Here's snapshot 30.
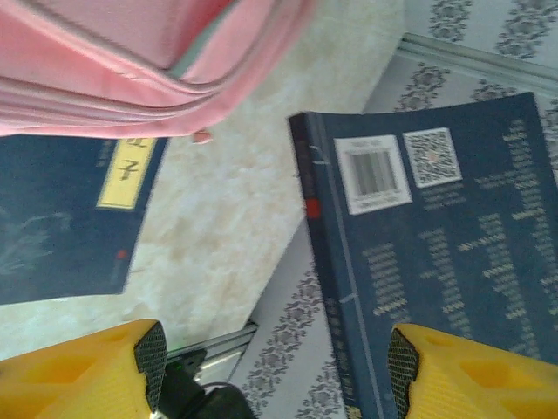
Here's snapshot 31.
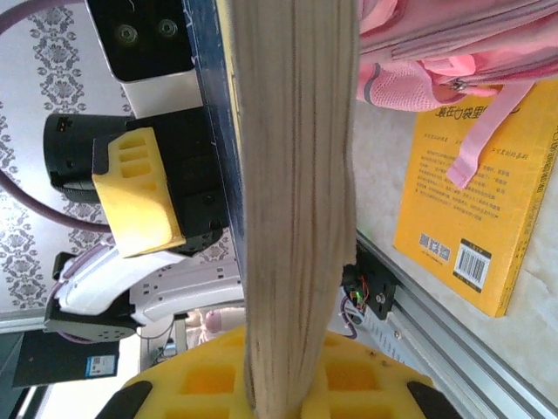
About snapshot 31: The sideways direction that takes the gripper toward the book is right.
